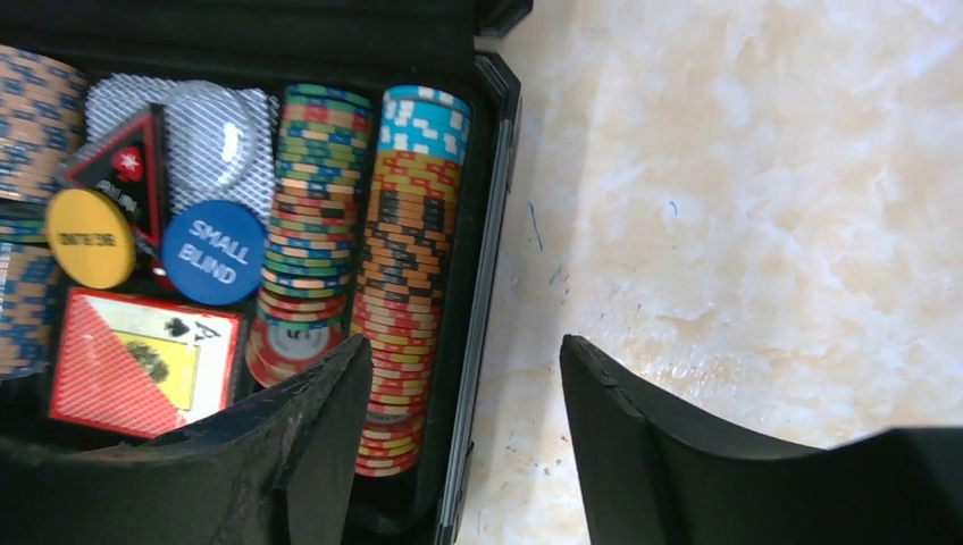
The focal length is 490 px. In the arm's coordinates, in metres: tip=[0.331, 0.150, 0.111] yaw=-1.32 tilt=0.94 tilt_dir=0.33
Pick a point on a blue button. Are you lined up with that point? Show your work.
Blue button: pixel (211, 246)
Where the gripper would land, going straight down: (484, 335)
Gap right in the image: about -0.128 m
Gap up in the image: about 0.038 m
Image right, in the arm's axes = (cos(yaw), sin(yaw)) = (cos(-1.32), sin(-1.32)) = (0.248, -0.969)
Image up, in the arm's axes = (-sin(yaw), cos(yaw)) = (0.969, 0.248)
Move = gap right * image right + gap up * image up = -0.128 * (0.248, -0.969) + 0.038 * (0.969, 0.248) = (0.005, 0.133) m
New position = tip + move = (0.331, 0.150) + (0.005, 0.133) = (0.336, 0.283) m
Length of the move = sqrt(0.005^2 + 0.133^2) = 0.133 m
Lined up (within 0.02 m)? 0.133 >= 0.02, so no
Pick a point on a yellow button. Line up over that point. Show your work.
Yellow button: pixel (89, 227)
Where the gripper would land, going straight down: (484, 335)
Gap right in the image: about -0.186 m
Gap up in the image: about 0.048 m
Image right, in the arm's axes = (cos(yaw), sin(yaw)) = (cos(-1.32), sin(-1.32)) = (0.248, -0.969)
Image up, in the arm's axes = (-sin(yaw), cos(yaw)) = (0.969, 0.248)
Move = gap right * image right + gap up * image up = -0.186 * (0.248, -0.969) + 0.048 * (0.969, 0.248) = (0.000, 0.192) m
New position = tip + move = (0.331, 0.150) + (0.000, 0.192) = (0.331, 0.342) m
Length of the move = sqrt(0.000^2 + 0.192^2) = 0.192 m
Lined up to begin with (within 0.02 m)? 0.192 >= 0.02, so no
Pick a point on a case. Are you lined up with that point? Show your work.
Case: pixel (362, 45)
Where the gripper would land, going straight down: (484, 335)
Gap right in the image: about -0.048 m
Gap up in the image: about 0.115 m
Image right, in the arm's axes = (cos(yaw), sin(yaw)) = (cos(-1.32), sin(-1.32)) = (0.248, -0.969)
Image up, in the arm's axes = (-sin(yaw), cos(yaw)) = (0.969, 0.248)
Move = gap right * image right + gap up * image up = -0.048 * (0.248, -0.969) + 0.115 * (0.969, 0.248) = (0.100, 0.075) m
New position = tip + move = (0.331, 0.150) + (0.100, 0.075) = (0.431, 0.225) m
Length of the move = sqrt(0.100^2 + 0.075^2) = 0.125 m
Lined up (within 0.02 m)? 0.125 >= 0.02, so no
